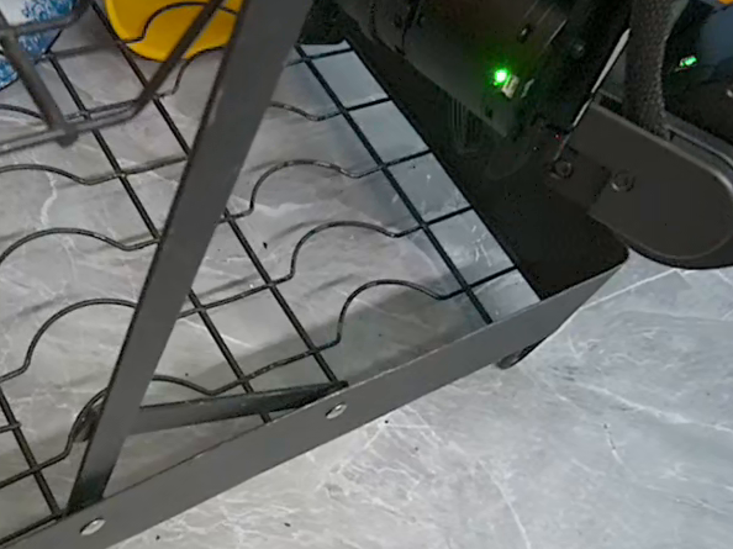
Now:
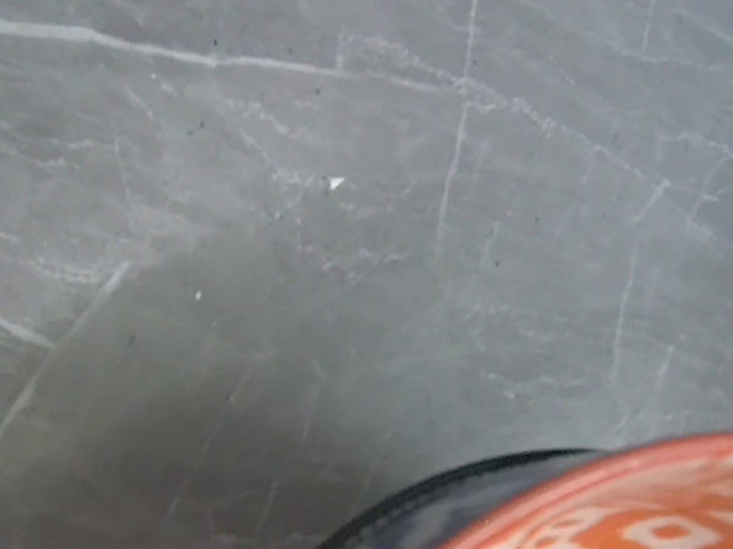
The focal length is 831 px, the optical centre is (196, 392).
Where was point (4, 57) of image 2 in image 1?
out of view
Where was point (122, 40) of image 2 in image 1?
out of view
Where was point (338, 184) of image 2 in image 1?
out of view
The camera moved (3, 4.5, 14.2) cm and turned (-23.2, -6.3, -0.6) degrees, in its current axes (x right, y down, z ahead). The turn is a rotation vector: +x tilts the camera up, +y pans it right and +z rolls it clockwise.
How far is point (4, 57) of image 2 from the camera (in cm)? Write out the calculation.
Same point in image 1: out of view, so can't triangulate
Estimated depth ≈ 16.2 cm
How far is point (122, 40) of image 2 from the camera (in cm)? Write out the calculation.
Same point in image 1: out of view, so can't triangulate
Estimated depth ≈ 16.6 cm
